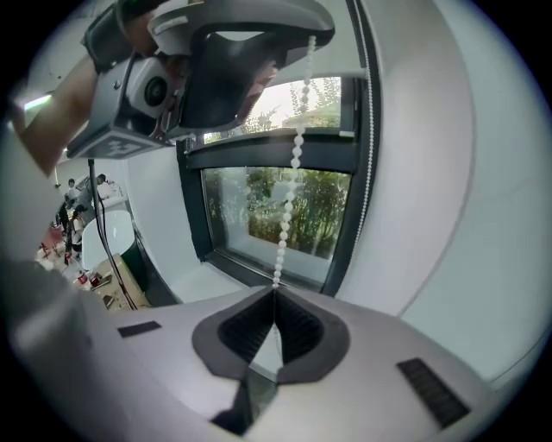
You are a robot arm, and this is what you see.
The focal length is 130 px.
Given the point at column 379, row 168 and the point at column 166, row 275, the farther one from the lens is the point at column 166, row 275.
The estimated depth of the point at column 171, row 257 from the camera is 22.7in.
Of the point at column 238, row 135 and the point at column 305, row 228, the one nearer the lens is the point at column 238, row 135.
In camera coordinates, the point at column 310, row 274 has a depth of 25.1in.
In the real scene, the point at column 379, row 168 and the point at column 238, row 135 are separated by 15.1in, point to point.
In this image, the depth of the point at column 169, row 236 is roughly 21.8in.
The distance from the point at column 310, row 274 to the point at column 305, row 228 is 10.2in.
